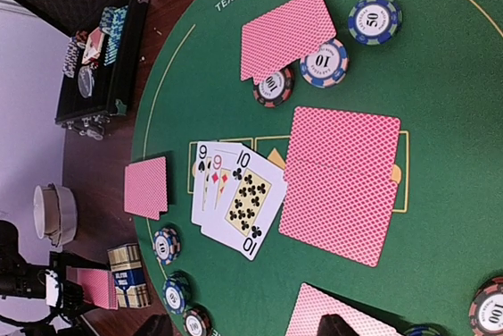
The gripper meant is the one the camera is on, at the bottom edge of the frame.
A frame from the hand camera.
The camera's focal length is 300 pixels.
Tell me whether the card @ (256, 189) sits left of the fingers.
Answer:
nope
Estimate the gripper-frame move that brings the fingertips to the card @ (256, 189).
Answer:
1.2 cm to the right, 3.7 cm down, 17.7 cm forward
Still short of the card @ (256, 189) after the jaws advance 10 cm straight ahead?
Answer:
yep
